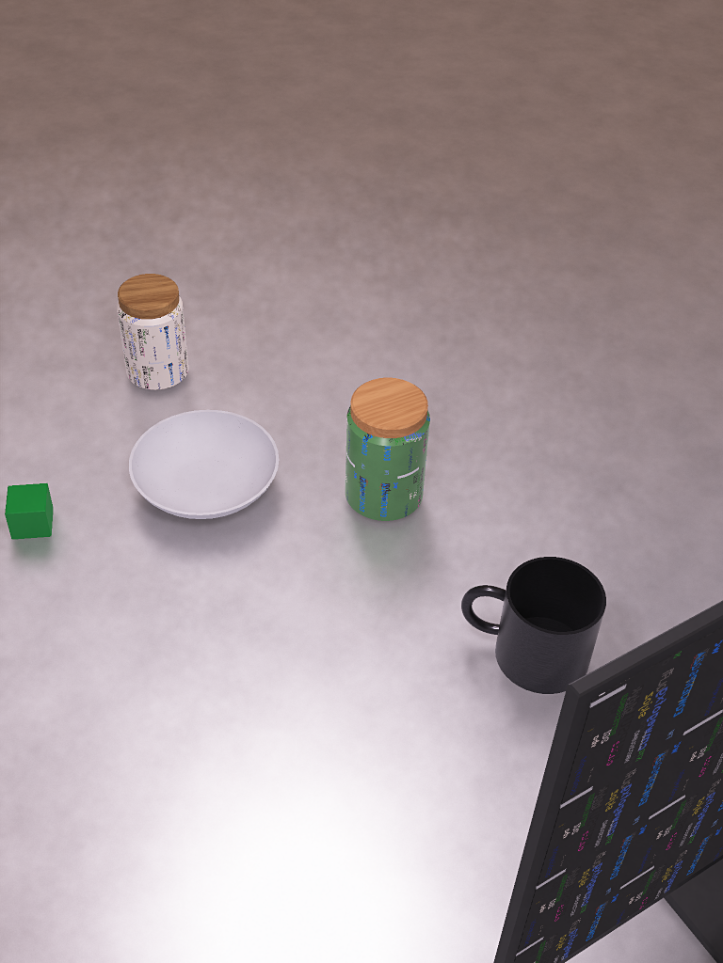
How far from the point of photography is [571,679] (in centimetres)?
104.9

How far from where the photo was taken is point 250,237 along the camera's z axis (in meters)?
1.529

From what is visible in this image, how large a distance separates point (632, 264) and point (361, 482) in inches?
22.15

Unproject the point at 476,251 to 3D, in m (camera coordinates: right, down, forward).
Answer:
(0.147, -0.293, 1.522)

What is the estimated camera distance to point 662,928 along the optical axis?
0.912 m

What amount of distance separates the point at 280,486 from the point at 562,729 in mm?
702

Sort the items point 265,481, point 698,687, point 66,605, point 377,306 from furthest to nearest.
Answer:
point 377,306 > point 265,481 > point 66,605 > point 698,687

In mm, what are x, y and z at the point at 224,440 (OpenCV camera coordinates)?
(-143, -43, 1252)

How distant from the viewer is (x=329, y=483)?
4.032 ft

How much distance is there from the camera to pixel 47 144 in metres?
1.671

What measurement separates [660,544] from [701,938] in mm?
403

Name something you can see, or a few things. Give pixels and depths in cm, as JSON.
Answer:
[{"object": "jar", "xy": [152, 331], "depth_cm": 125.5}, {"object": "block", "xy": [29, 511], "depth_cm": 114.0}]

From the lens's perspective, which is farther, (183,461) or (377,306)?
(377,306)

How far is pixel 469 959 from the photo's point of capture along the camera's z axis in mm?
891

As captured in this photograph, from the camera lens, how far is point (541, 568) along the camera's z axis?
3.478 ft

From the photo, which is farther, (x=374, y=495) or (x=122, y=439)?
(x=122, y=439)

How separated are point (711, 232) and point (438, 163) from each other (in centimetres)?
38.3

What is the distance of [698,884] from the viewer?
36.48 inches
